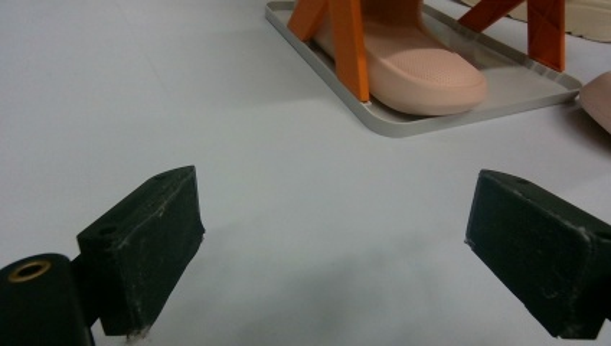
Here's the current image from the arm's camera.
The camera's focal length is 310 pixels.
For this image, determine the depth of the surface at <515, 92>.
roughly 28.4 cm
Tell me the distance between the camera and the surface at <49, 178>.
roughly 16.1 cm
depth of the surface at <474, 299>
roughly 13.8 cm
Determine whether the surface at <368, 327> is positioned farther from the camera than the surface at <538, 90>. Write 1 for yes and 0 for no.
0
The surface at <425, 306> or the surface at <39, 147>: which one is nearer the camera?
the surface at <425, 306>
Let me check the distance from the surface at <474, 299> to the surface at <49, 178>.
roughly 21.7 cm
